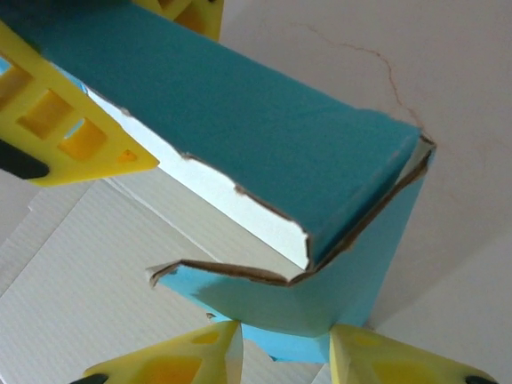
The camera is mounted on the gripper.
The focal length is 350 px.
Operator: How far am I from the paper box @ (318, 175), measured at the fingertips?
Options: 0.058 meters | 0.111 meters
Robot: 0.058 meters
